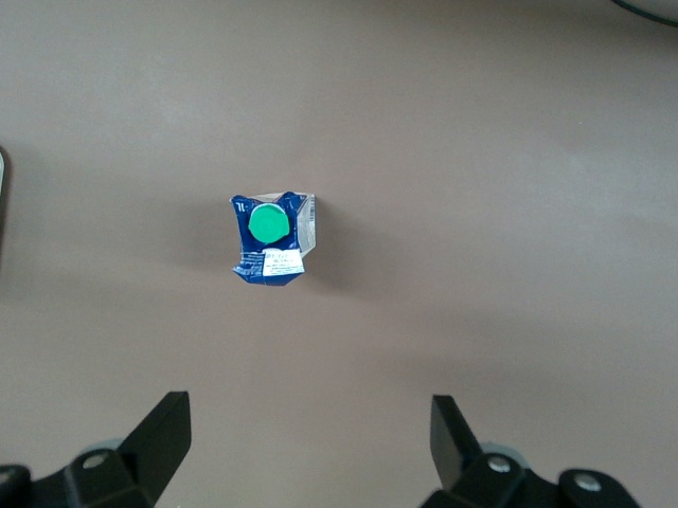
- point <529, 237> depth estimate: 549 millimeters
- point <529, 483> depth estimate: 101 millimeters
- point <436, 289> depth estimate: 557 millimeters
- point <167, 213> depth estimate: 540 millimeters
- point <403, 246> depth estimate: 549 millimeters
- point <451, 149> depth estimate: 533 millimeters
